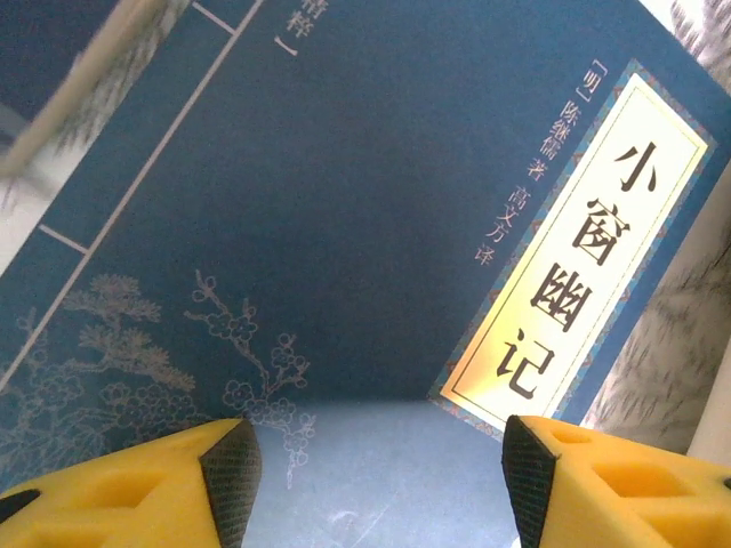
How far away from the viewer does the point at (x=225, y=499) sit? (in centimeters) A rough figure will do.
8
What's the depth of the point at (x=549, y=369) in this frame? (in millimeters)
112
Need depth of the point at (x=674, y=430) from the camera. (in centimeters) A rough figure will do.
13
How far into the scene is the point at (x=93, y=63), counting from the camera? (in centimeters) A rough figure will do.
8
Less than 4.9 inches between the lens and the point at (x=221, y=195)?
Yes.
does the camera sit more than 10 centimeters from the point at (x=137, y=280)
No.
